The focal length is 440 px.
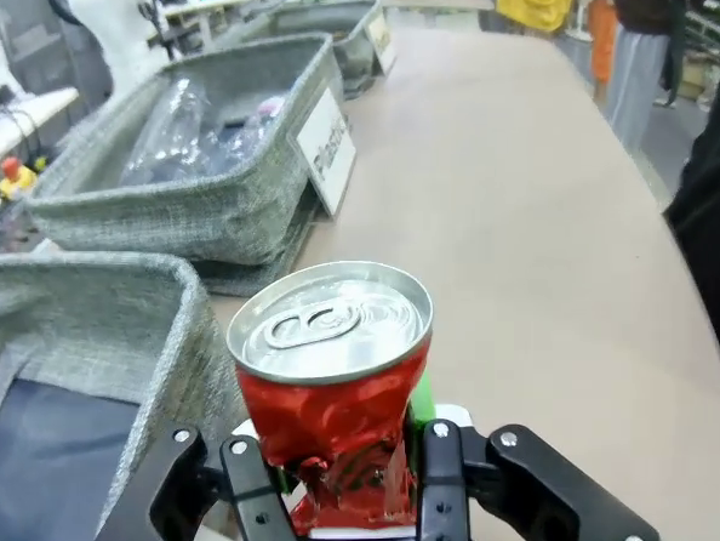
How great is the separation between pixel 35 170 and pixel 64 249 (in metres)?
0.724

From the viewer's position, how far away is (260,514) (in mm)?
78

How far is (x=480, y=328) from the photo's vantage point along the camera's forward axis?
27.0 cm

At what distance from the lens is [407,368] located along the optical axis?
100 mm

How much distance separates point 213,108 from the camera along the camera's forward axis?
1.636 ft

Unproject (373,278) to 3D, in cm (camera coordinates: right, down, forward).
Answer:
(0.4, 0.2, 12.3)

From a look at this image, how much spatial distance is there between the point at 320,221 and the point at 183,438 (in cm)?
27.6

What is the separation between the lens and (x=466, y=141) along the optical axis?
1.460ft

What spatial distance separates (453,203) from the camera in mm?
365

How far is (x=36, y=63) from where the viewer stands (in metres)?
2.765

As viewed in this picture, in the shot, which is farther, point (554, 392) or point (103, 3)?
point (103, 3)

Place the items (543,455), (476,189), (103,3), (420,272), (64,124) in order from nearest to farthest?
(543,455), (420,272), (476,189), (103,3), (64,124)

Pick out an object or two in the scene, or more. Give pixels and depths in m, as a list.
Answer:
- red can [332, 386]: 0.095 m

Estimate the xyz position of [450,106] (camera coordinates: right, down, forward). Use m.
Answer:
(0.112, -0.204, 0.515)

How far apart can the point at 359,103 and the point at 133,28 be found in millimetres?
498

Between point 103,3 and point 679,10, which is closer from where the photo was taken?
point 103,3

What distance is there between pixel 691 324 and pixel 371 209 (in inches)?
10.64

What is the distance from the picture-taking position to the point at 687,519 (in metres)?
0.160
